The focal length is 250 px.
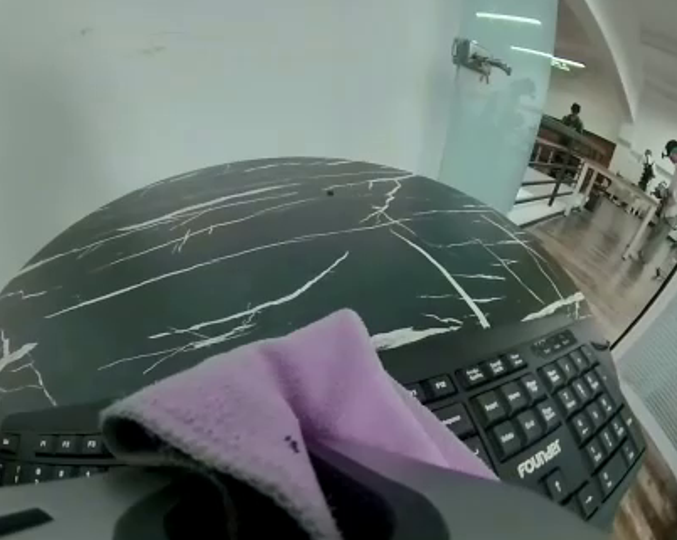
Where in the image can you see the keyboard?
(548,407)

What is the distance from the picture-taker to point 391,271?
0.25 m

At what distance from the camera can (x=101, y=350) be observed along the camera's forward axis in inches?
5.55

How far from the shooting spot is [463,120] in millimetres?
750

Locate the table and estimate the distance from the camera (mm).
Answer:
[243, 258], 251 mm

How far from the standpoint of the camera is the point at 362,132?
28.93 inches

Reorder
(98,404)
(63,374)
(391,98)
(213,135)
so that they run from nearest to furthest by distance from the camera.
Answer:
1. (98,404)
2. (63,374)
3. (213,135)
4. (391,98)

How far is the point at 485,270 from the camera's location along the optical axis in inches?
10.78

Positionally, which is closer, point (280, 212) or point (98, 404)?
point (98, 404)

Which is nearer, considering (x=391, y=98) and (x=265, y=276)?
(x=265, y=276)

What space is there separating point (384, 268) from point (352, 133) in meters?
0.61

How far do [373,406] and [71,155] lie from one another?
65.3 centimetres

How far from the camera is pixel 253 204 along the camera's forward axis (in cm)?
36.3

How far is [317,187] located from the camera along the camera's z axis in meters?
0.43

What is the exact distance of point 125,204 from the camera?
384 millimetres

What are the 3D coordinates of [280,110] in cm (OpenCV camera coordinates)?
(-12.4, -39.2, 57.2)

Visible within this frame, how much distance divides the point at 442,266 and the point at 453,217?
0.474 feet

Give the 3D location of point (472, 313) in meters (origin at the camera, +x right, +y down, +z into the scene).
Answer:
(0.118, 0.035, 0.216)

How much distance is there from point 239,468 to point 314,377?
56 mm

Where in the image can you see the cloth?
[295,407]
